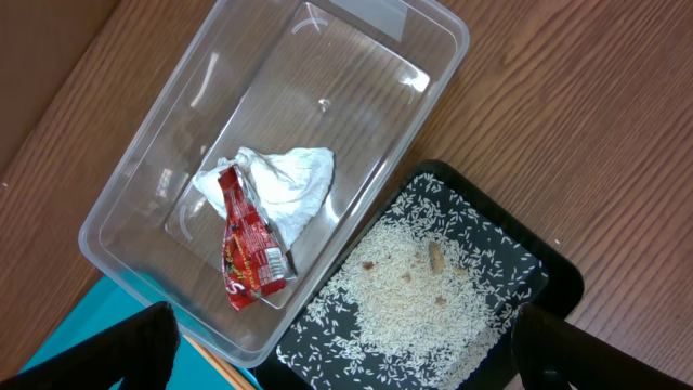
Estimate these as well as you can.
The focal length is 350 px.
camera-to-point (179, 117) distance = 30.4 centimetres
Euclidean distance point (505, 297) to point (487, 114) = 18.2 centimetres
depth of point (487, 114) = 35.0 centimetres
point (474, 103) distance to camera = 35.2 centimetres
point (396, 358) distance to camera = 35.5 centimetres
